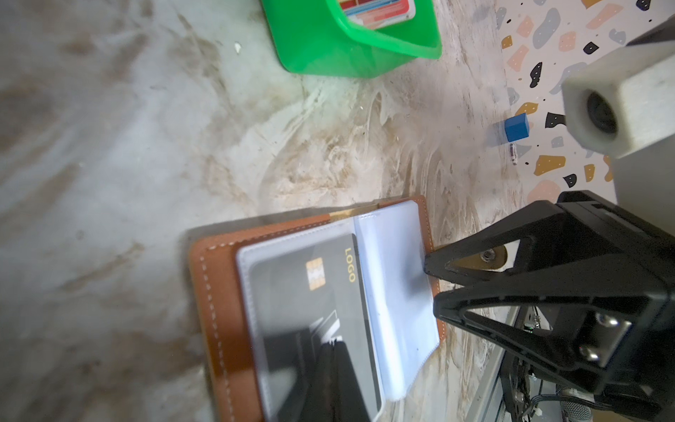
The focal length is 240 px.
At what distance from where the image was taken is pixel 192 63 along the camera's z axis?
84mm

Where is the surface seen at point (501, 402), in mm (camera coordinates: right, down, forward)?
(191, 208, 273)

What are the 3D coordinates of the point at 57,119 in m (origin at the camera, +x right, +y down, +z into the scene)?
(-0.071, -0.022, 0.060)

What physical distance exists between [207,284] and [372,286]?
0.259 ft

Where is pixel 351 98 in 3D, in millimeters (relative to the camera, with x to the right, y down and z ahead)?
(8, -62, 144)

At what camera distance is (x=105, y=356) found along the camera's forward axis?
6.0 cm

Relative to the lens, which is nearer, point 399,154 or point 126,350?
point 126,350

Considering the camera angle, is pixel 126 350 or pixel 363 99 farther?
pixel 363 99

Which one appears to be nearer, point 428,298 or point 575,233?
point 575,233

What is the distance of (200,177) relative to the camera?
0.081 m

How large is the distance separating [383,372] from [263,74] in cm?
14.6

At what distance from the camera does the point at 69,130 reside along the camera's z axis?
6.1 centimetres

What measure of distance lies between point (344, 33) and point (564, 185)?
671mm

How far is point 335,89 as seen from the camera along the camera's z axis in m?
0.134

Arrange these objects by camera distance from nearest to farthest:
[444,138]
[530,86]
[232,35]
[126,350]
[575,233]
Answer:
[126,350] → [232,35] → [575,233] → [444,138] → [530,86]

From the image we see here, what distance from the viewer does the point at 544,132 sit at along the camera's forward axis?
538 millimetres

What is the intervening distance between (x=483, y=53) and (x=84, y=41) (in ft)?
1.587

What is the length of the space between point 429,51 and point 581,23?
1.990 ft

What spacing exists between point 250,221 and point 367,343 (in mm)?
79

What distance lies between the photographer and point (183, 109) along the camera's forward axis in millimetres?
80

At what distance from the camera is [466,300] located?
5.05 inches

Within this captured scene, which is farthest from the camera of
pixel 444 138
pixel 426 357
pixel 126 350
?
pixel 444 138

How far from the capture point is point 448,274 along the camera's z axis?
0.162 metres
